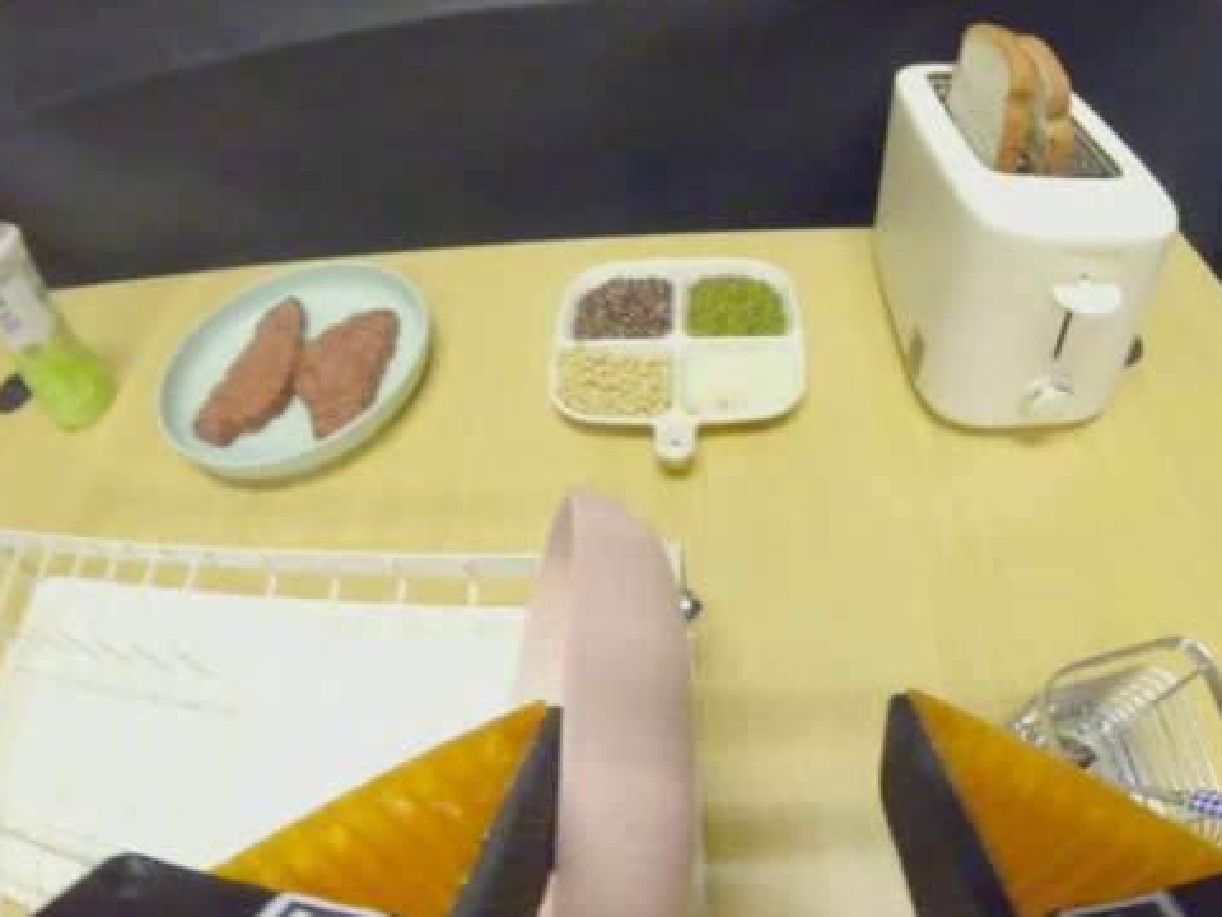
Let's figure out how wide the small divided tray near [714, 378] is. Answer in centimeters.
16.5
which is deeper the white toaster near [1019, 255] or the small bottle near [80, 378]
small bottle
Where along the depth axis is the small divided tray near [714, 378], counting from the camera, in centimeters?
51.6
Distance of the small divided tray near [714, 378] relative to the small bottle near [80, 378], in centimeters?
47.2
